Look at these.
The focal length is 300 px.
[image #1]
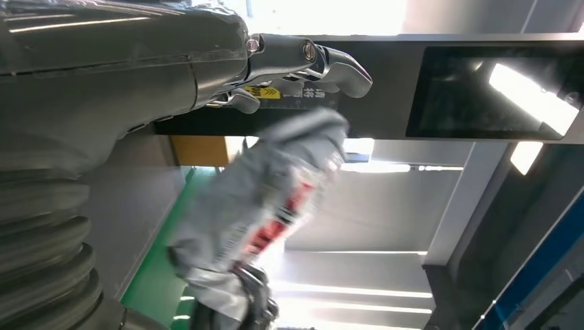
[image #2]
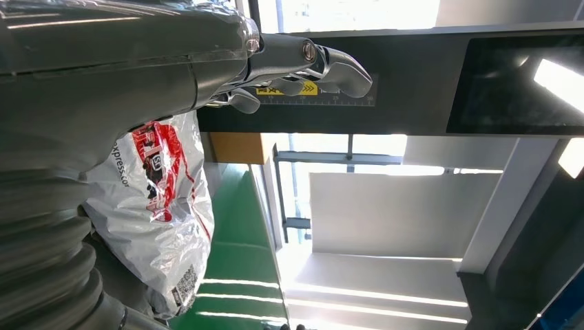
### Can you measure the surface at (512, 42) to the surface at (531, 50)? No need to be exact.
~28 millimeters

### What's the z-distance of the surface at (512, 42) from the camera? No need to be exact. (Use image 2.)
~382 millimeters

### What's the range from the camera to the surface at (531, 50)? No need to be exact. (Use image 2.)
~384 millimeters

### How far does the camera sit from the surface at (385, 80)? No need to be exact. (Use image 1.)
~423 millimeters

